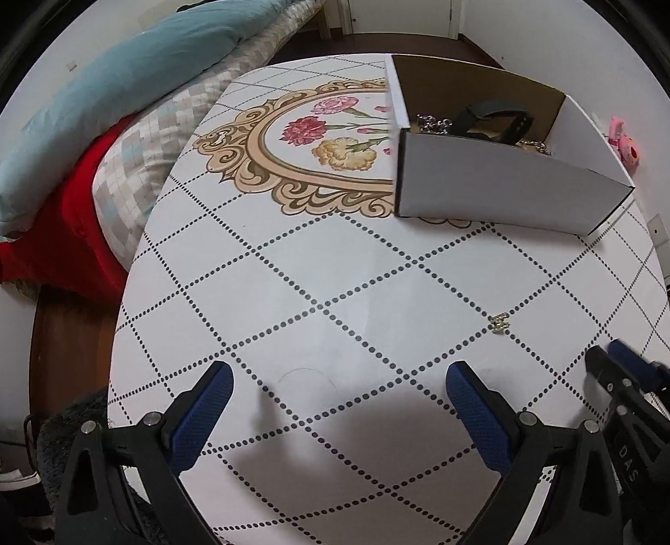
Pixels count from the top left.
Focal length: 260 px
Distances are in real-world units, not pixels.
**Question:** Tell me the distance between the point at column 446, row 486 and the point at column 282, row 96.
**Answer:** 39.1cm

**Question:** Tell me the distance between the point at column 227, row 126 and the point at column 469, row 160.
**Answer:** 26.1cm

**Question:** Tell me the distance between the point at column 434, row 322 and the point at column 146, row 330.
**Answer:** 20.5cm

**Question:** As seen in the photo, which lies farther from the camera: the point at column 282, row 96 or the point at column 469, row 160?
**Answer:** The point at column 282, row 96

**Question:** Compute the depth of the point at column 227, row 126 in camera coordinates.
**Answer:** 25.2cm

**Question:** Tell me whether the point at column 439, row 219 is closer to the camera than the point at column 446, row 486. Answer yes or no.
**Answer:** No

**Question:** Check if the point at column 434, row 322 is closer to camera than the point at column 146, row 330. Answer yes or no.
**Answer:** Yes

